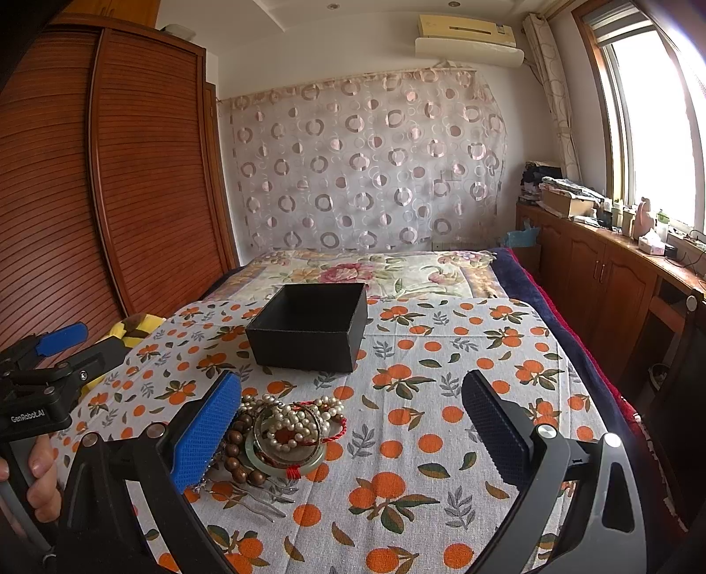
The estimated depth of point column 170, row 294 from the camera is 3.2 ft.
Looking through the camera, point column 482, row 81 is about 4.8 ft away.
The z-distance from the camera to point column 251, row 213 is 7.3 ft.
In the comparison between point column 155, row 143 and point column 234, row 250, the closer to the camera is point column 155, row 143.
